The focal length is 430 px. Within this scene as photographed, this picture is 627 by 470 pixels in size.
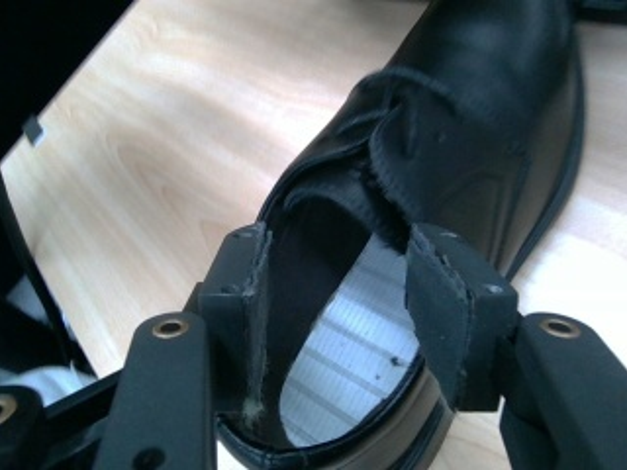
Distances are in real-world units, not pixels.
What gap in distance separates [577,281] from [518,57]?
0.336ft

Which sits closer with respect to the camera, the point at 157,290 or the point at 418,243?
the point at 418,243

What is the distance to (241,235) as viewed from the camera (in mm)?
94

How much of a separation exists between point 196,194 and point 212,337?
0.260m

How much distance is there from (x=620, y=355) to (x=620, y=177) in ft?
0.270

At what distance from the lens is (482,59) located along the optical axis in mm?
182

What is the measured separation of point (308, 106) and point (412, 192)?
20.3 cm

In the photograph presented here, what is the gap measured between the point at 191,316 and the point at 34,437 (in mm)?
27

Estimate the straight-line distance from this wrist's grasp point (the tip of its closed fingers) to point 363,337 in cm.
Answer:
11.5

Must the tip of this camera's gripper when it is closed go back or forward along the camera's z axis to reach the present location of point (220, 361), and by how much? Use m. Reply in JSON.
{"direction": "back", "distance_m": 0.040}

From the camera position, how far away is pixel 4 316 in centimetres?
41.7

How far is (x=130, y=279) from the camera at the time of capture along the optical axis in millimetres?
313

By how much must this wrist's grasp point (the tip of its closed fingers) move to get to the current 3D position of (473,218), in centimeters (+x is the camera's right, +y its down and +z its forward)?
(4.5, -1.2, 2.7)

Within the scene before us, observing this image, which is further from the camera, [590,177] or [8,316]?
[8,316]

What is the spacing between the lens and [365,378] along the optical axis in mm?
209

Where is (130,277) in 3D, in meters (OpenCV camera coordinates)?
(-0.136, 0.031, 0.314)

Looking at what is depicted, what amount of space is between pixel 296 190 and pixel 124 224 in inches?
9.91

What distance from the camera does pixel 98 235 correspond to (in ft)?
1.145

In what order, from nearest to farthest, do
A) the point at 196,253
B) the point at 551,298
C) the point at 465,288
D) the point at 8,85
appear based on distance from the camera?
the point at 465,288 < the point at 551,298 < the point at 196,253 < the point at 8,85

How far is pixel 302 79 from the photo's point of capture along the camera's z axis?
1.042ft

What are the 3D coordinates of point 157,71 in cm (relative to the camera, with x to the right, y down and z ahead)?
(-15.1, -15.9, 40.8)

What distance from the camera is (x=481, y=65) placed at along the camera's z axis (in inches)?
7.08

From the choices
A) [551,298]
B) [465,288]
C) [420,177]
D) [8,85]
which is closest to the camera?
[465,288]

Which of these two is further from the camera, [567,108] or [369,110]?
[567,108]

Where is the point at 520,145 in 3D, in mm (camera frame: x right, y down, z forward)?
(83, -36, 172)

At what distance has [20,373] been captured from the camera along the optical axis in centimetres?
44.2

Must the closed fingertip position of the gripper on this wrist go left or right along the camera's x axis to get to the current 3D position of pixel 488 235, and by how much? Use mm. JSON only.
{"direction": "right", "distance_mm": 54}
